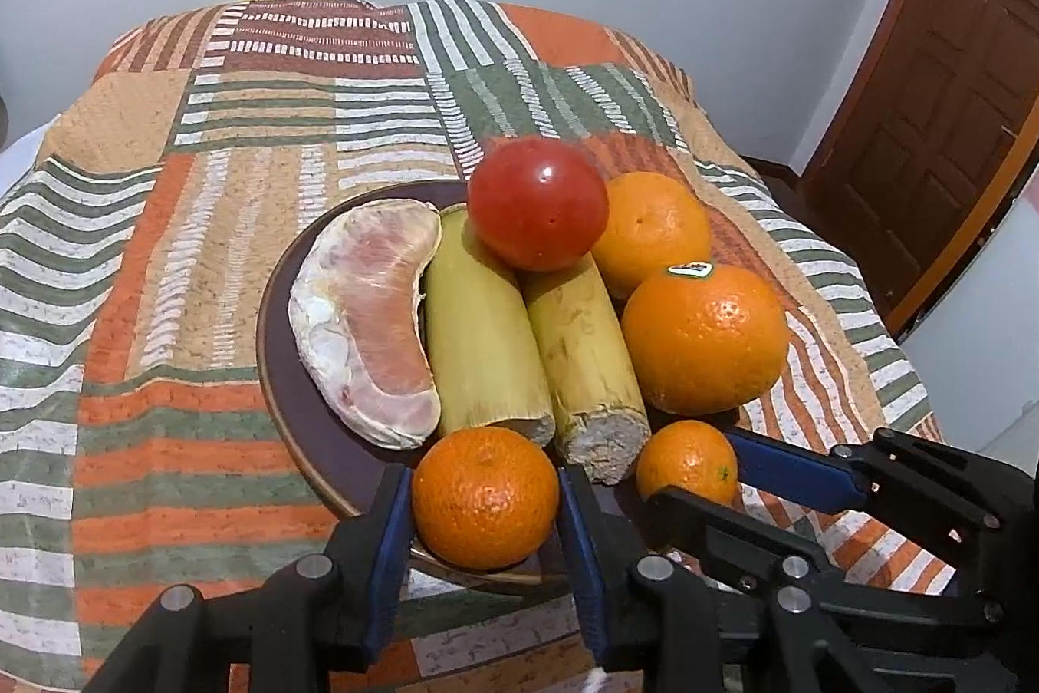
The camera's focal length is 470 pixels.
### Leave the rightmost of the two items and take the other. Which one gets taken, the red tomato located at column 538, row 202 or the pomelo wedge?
the pomelo wedge

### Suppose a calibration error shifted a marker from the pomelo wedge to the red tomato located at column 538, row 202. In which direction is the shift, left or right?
right

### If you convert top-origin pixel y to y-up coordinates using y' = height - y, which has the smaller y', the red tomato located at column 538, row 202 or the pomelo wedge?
the pomelo wedge

